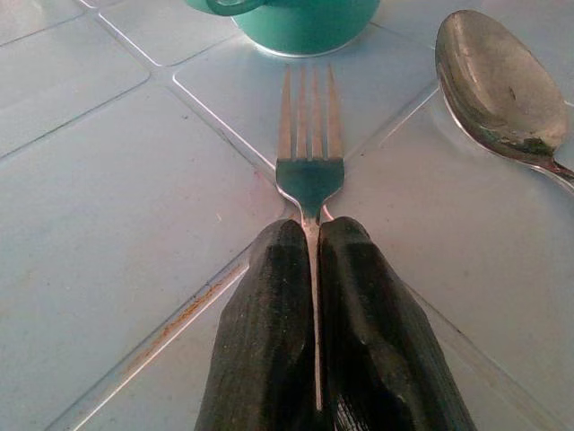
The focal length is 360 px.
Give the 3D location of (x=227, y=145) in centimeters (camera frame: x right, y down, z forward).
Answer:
(-2.3, -2.4, 13.6)

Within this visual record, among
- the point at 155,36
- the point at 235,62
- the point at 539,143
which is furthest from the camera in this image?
the point at 155,36

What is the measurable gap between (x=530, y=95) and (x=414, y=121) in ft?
0.120

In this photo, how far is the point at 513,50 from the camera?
12.0 centimetres

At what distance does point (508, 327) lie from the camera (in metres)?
0.093

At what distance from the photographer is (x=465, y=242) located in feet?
0.353

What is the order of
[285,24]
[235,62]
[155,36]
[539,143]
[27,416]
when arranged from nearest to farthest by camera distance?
[27,416] → [539,143] → [285,24] → [235,62] → [155,36]

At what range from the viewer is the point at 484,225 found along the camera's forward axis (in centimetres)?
11.0

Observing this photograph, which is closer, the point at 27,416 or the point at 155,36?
the point at 27,416

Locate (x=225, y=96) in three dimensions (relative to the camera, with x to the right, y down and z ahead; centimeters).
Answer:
(-2.7, -4.8, 15.4)

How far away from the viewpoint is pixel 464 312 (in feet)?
0.314

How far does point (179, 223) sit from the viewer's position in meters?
0.116

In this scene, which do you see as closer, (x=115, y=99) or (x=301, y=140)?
(x=301, y=140)

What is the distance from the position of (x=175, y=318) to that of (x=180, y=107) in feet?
0.302

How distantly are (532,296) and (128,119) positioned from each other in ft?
0.510

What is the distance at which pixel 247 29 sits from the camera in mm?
159

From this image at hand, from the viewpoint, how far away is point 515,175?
118mm

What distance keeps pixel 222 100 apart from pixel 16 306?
102 millimetres

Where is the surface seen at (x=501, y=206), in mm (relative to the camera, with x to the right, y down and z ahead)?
(66, -1, 113)

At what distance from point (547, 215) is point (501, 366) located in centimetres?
5.0

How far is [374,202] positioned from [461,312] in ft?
0.133

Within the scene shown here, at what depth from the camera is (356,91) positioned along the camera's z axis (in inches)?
5.92

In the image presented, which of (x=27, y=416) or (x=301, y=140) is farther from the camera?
(x=301, y=140)
